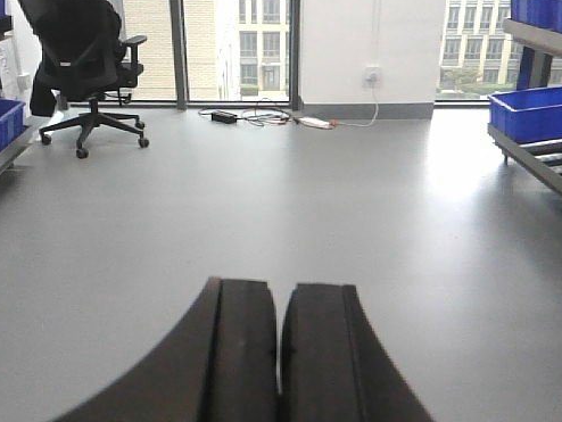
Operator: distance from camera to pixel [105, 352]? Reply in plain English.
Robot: Estimated at 1.58 meters.
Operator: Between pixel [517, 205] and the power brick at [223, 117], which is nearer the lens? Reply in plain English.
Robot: The nearer one is pixel [517, 205].
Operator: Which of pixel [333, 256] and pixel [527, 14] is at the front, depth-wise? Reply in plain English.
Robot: Pixel [333, 256].
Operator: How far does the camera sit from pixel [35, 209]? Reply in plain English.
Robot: Approximately 2.45 meters.
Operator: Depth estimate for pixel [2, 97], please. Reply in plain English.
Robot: Approximately 2.88 meters.
